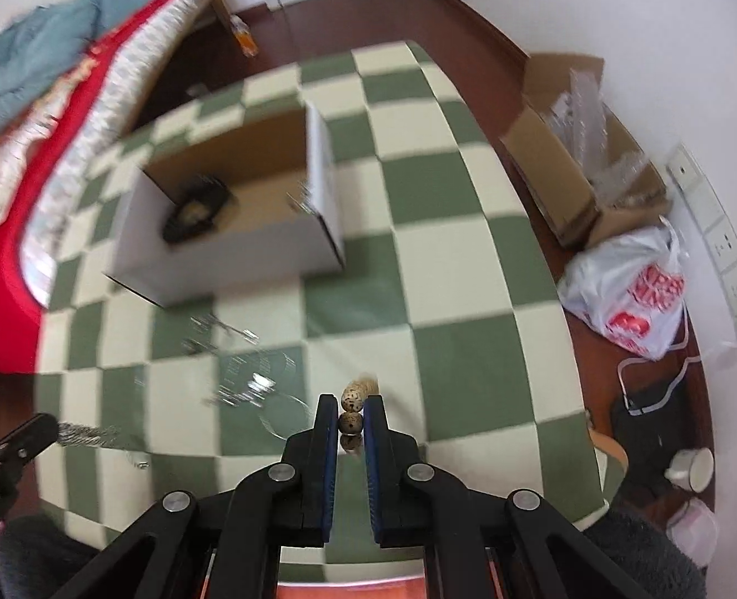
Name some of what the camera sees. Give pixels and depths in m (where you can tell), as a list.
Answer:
- table (452, 295): 0.242 m
- silver chain (91, 434)
- box (219, 256): 0.226 m

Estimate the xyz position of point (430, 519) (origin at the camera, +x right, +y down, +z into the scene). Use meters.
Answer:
(0.014, 0.046, 0.061)

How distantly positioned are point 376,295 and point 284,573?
8.63 inches

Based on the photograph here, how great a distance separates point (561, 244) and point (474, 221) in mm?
567

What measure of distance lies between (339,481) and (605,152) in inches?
35.43

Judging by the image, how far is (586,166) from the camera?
67.0 cm

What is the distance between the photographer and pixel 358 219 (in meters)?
0.277

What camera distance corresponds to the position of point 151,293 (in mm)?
253

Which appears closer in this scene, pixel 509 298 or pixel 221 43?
pixel 509 298

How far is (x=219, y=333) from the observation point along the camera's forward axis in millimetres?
258

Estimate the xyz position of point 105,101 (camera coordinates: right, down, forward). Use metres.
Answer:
(-0.607, -0.485, 0.526)

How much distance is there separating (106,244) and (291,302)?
27.9 centimetres

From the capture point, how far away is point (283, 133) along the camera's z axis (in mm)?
267

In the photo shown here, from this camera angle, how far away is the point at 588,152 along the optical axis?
65.4cm

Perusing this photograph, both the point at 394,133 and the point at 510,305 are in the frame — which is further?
the point at 394,133

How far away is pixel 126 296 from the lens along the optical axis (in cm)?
28.9

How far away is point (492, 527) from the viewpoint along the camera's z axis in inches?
2.33

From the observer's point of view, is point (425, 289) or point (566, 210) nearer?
point (425, 289)
